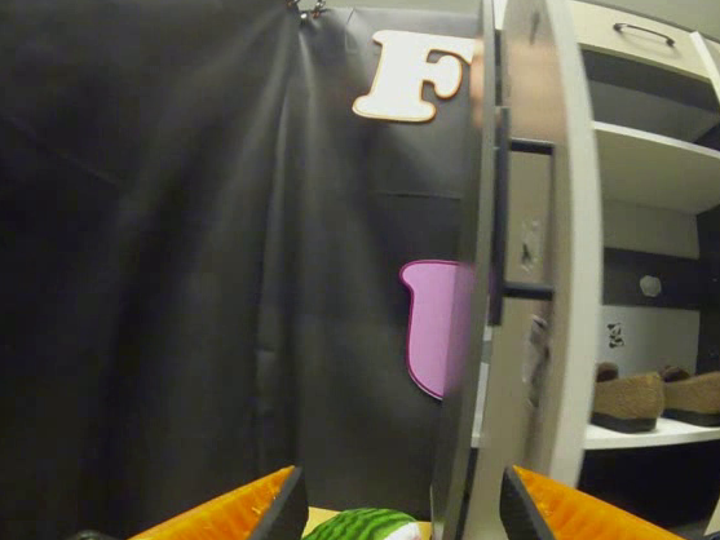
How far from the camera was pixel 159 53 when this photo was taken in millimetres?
480

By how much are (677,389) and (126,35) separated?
3.102 ft

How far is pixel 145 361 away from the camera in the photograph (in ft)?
1.739

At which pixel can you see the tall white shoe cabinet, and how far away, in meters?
[653, 166], 0.526 meters

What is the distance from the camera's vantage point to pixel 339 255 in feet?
2.767

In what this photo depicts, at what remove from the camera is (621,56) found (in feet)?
1.608

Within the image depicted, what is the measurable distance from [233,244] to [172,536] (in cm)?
67.8

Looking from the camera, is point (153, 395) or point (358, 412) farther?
point (358, 412)

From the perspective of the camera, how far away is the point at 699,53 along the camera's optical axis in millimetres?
459

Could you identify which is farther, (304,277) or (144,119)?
(304,277)

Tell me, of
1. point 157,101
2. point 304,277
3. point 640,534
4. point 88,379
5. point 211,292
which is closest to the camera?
point 640,534

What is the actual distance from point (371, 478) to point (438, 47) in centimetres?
115.7

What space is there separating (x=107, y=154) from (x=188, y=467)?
1.788ft

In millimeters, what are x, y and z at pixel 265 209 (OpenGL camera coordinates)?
(-194, 140, -824)

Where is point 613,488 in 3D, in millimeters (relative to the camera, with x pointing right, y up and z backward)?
(446, -447, -540)

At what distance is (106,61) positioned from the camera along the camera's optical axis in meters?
0.388

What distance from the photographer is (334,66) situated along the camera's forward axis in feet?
3.001

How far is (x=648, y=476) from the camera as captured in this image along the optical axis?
54.6 cm
